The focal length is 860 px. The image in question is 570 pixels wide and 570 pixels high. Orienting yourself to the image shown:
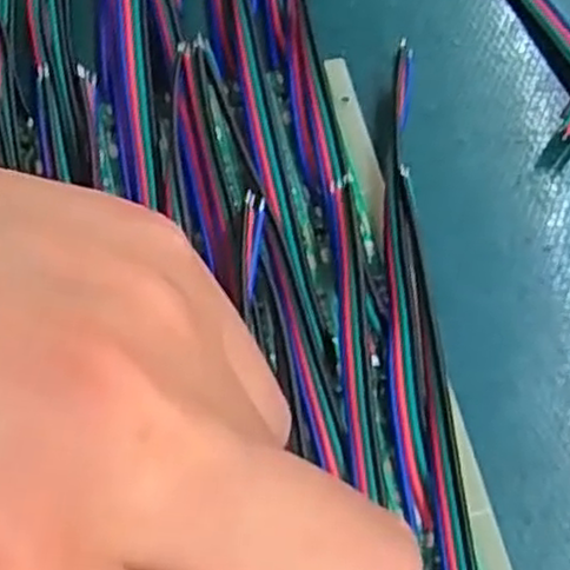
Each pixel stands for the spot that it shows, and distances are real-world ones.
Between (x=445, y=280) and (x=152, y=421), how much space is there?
86 mm

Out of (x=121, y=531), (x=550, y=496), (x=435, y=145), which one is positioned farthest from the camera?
(x=435, y=145)

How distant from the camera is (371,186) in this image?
0.17 metres

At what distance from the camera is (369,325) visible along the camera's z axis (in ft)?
0.53

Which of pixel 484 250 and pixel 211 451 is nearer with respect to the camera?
pixel 211 451

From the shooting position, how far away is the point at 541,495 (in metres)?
0.15

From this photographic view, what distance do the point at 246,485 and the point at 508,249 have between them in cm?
8.8

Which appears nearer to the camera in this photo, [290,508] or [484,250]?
[290,508]

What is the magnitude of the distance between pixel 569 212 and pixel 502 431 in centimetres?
4.7

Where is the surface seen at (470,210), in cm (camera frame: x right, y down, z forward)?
(3.7, -1.5, 17.1)

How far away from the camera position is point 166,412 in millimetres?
95

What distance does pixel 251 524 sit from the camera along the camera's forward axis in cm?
10.0

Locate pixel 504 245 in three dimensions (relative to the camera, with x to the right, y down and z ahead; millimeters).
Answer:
(43, -8, 168)

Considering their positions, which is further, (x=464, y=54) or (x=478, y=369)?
(x=464, y=54)

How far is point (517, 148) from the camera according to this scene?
17.5cm

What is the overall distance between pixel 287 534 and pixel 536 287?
3.29 inches

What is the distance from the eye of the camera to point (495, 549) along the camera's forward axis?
0.482 ft

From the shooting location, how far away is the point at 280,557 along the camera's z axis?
10.2cm

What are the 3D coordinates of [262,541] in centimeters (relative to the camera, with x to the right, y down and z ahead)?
(-0.3, 3.0, 10.1)

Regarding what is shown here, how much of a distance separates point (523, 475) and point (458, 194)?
2.22 inches

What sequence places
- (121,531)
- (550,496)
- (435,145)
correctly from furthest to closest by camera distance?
(435,145) → (550,496) → (121,531)

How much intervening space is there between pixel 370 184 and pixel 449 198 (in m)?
0.02

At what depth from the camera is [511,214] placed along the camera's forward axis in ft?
0.56
